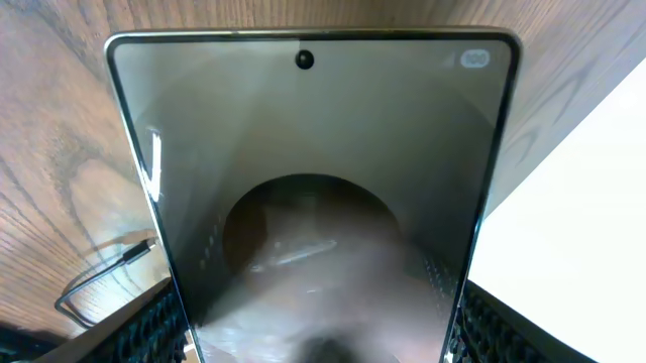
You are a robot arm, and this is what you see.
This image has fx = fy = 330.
### How far is the phone at <314, 142> from me, looking through this camera (inches)?
about 3.0 in

### How much should the hand move in the plane normal to the approach direction to point right at the phone at <314, 142> (inches)?
left: 0.1 in, up: 1.8 in

